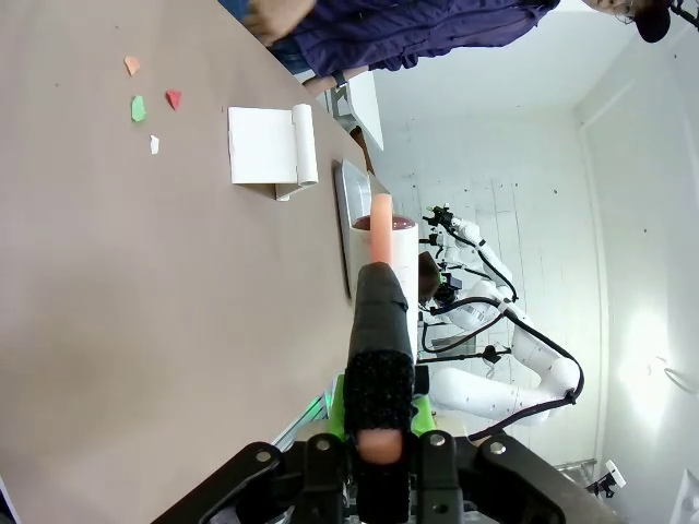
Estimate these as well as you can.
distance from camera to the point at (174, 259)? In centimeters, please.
34.8 cm

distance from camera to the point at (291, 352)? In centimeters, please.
57.8 cm

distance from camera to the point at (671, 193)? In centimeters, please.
217.7 cm

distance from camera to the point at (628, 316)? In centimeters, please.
294.8 cm

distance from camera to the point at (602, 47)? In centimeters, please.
243.4 cm

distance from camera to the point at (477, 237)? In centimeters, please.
220.9 cm

